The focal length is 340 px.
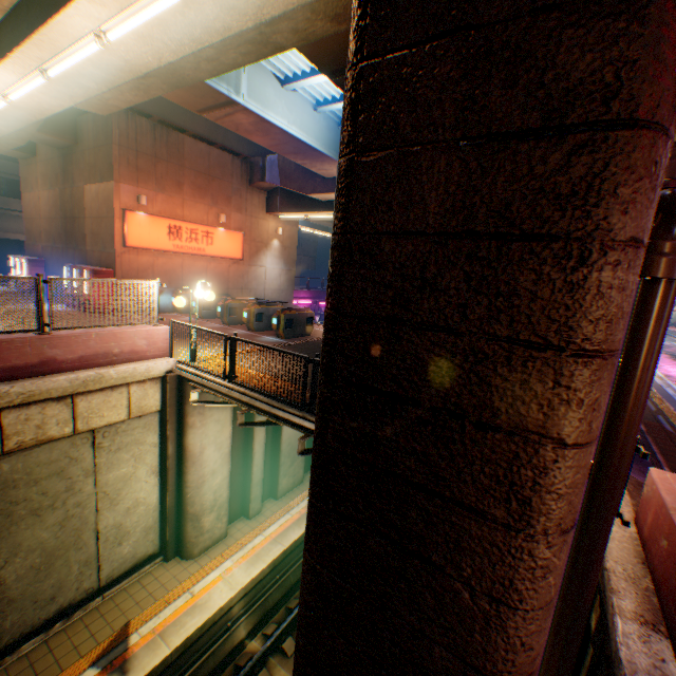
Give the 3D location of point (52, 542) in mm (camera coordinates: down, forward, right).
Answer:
(4762, 7875, -6657)

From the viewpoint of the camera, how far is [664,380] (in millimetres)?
14820

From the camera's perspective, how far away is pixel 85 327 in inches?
309

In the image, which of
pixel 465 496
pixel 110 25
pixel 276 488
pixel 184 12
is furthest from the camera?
pixel 276 488

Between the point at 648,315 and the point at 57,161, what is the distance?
24.5 meters

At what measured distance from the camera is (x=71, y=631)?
26.8 feet

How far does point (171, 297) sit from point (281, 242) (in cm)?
881

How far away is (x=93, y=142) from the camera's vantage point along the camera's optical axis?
1532cm

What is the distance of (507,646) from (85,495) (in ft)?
32.8

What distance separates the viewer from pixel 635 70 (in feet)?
3.67

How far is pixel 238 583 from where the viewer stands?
9.82 m

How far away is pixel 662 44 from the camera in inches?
43.3

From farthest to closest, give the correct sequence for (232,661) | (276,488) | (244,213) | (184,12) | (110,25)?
(244,213) > (276,488) > (232,661) > (110,25) > (184,12)

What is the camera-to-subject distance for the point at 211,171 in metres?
18.2

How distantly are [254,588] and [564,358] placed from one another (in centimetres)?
1217

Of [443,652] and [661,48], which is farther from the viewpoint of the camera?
[443,652]

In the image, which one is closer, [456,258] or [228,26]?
[456,258]

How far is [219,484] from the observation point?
10750 millimetres

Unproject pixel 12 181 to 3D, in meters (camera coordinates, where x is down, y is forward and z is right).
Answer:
(-13.89, 29.92, -28.85)

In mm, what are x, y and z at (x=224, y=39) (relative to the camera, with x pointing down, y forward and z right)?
(-4597, 5207, -1749)

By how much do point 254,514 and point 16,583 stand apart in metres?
6.50

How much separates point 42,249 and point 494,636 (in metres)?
26.9

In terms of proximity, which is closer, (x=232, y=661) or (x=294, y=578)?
(x=232, y=661)
